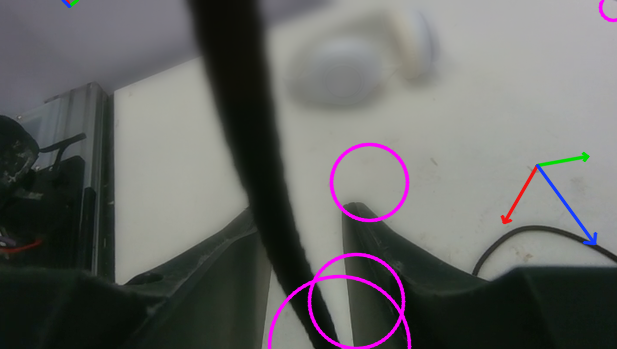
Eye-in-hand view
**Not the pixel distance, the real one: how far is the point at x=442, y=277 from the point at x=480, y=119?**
I get 38.3 cm.

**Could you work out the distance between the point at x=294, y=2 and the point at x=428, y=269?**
My estimate is 66.7 cm.

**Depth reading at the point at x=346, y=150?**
It's 42.5 cm away.

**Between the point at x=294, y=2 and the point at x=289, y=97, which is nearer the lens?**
The point at x=289, y=97 is closest.

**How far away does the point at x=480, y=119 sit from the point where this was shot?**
Close to 41.1 cm.

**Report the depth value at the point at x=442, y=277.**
About 7.4 cm.

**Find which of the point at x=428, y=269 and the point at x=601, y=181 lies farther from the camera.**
Probably the point at x=601, y=181.

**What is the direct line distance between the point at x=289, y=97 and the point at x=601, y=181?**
Approximately 35.8 cm.

